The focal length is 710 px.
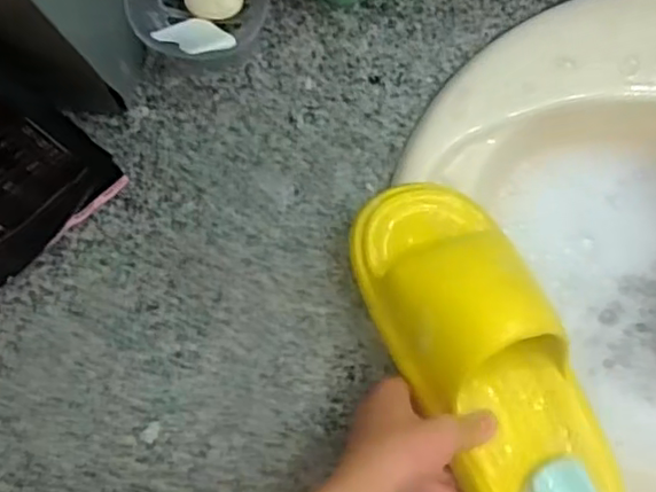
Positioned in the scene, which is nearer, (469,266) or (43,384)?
(469,266)

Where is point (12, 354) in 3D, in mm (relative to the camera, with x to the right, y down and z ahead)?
(-227, 78, 525)

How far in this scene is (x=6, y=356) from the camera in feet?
1.721

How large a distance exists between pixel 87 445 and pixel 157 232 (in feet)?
0.521

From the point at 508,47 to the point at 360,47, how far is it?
0.383ft

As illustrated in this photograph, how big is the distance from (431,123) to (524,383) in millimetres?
205

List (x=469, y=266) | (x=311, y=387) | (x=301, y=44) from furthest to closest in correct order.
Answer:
1. (x=301, y=44)
2. (x=311, y=387)
3. (x=469, y=266)

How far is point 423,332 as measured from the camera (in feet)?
1.415

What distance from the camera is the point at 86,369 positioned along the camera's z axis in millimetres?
521

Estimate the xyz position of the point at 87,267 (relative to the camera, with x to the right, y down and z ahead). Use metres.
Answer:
(-0.176, 0.016, 0.532)

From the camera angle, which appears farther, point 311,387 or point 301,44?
point 301,44

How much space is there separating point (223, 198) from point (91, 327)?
0.438 feet

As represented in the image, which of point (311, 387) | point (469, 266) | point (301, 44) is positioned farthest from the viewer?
point (301, 44)

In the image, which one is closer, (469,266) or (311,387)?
(469,266)

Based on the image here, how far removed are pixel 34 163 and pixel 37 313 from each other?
0.383ft

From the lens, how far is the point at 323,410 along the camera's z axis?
50.6 centimetres

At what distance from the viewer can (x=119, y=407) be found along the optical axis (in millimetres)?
512

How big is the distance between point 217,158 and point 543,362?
0.923 feet

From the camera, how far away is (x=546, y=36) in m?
0.549

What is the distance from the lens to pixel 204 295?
1.726 ft

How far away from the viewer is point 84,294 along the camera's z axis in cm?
52.9

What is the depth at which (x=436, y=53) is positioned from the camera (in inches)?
21.90

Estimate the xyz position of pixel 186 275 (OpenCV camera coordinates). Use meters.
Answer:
(-0.104, 0.022, 0.531)
